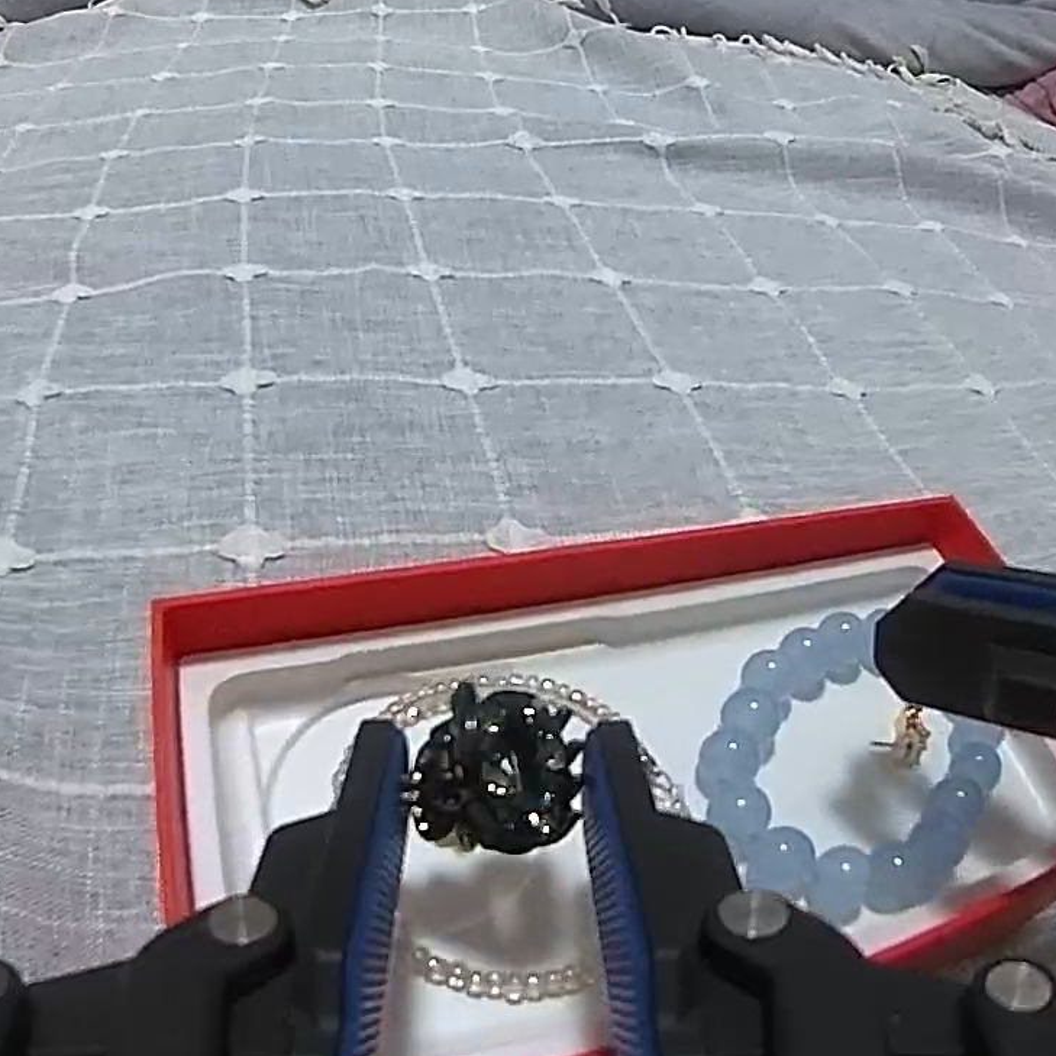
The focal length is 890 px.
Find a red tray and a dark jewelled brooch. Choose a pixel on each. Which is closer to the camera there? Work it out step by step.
Red tray: at (384, 601), depth ≈ 16.3 cm
Dark jewelled brooch: at (496, 785), depth ≈ 11.4 cm
Comparison: 11.4 < 16.3
Answer: dark jewelled brooch
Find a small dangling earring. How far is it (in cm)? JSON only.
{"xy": [908, 739], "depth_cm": 16.3}
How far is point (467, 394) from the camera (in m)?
0.28
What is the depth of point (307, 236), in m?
0.35
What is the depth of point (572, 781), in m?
0.12
